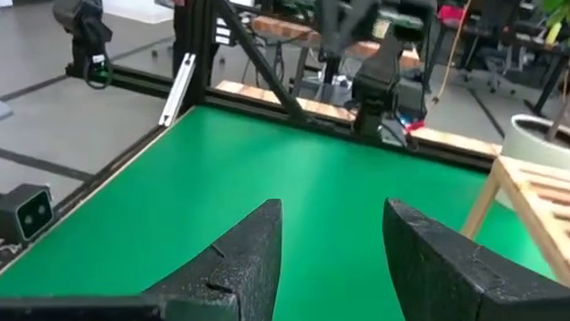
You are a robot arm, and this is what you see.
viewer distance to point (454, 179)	0.726 m.
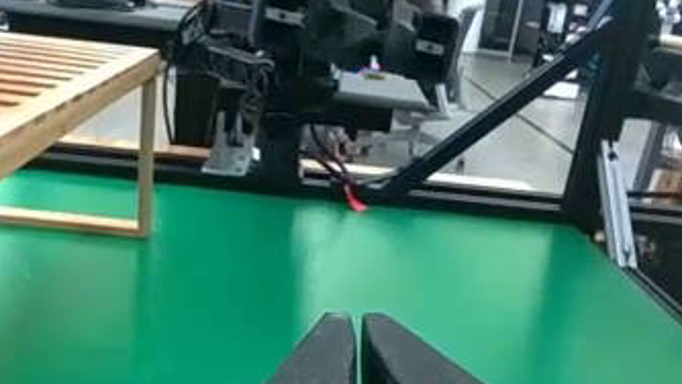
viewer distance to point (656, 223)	0.860 m.
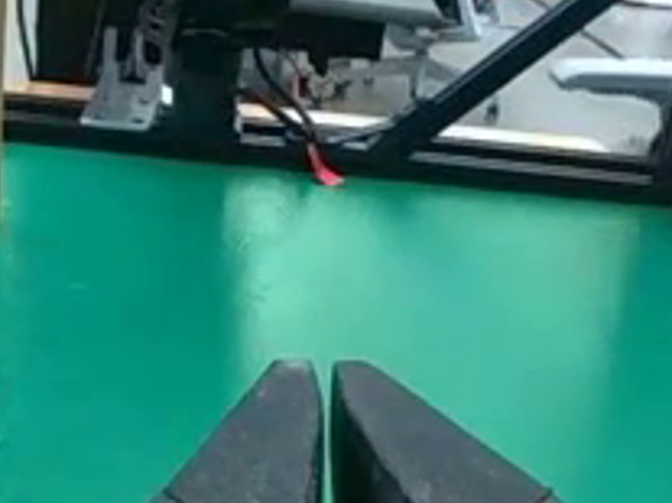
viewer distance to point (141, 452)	0.434 m.
